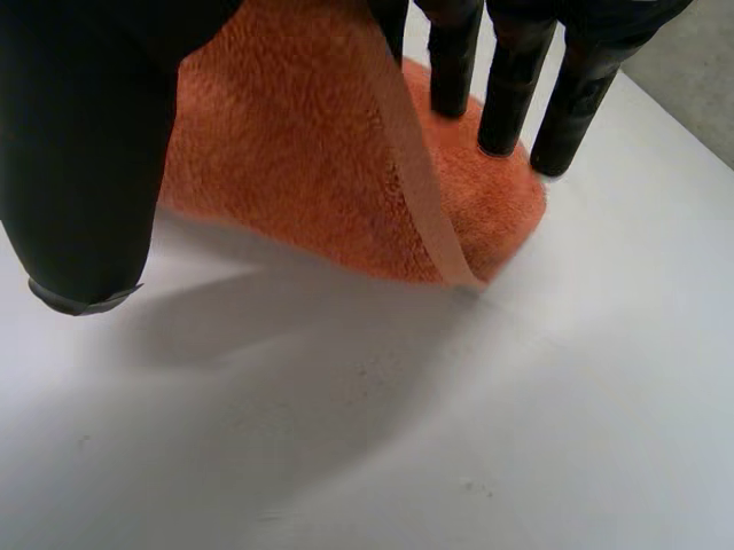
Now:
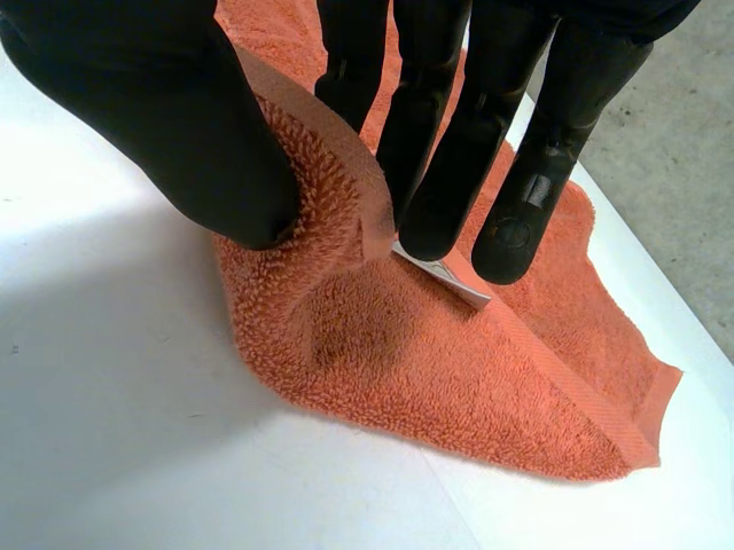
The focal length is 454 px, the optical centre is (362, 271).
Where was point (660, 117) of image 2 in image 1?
out of view
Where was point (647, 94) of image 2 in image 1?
out of view
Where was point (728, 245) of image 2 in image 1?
out of view
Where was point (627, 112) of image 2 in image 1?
out of view
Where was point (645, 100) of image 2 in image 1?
out of view
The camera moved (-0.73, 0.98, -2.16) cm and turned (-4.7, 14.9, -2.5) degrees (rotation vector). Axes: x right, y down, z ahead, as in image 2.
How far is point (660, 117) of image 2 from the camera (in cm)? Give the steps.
Same point in image 1: out of view, so can't triangulate
Estimated depth ≈ 54.2 cm
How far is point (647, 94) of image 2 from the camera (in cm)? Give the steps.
Same point in image 1: out of view, so can't triangulate
Estimated depth ≈ 54.4 cm
